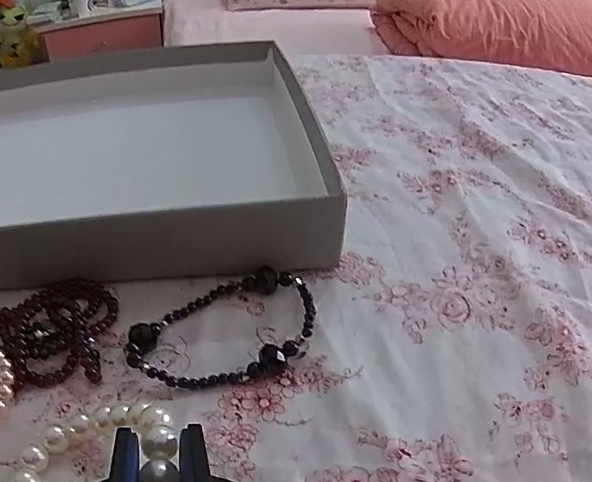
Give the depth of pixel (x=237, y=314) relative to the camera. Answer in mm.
197 millimeters
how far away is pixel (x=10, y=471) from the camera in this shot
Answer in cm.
13.7 centimeters
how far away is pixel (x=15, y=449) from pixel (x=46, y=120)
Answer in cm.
25.3 centimeters
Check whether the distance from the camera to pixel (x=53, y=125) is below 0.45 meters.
yes
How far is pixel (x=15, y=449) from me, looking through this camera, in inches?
5.6 inches
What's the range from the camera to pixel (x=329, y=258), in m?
0.213 meters
